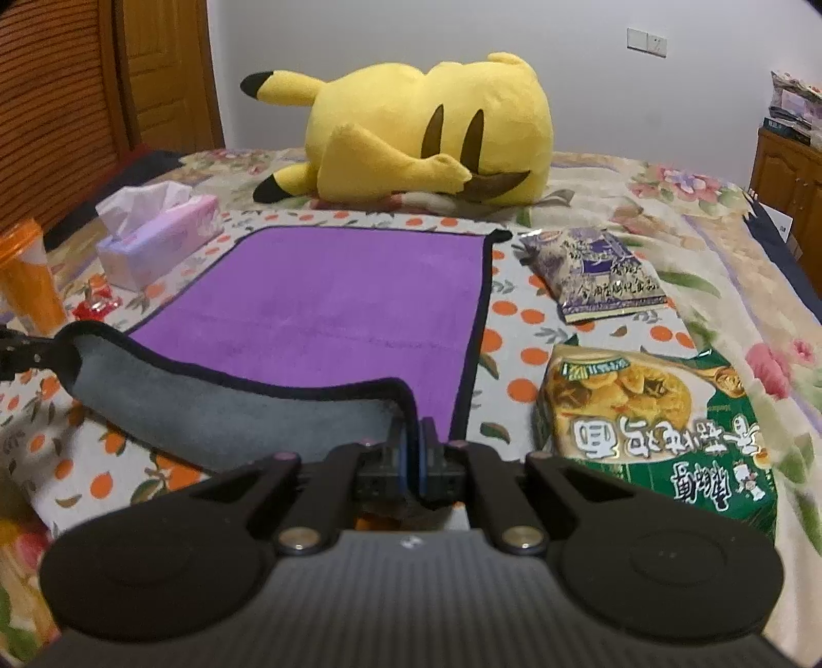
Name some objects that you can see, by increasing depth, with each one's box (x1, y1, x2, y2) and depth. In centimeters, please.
1. green snack bag: [535, 344, 777, 540]; 15.7 cm
2. purple snack packet: [519, 227, 666, 323]; 30.1 cm
3. red candy wrapper: [72, 274, 122, 321]; 32.8 cm
4. tissue box: [97, 195, 220, 291]; 33.5 cm
5. yellow plush toy: [240, 53, 553, 205]; 45.0 cm

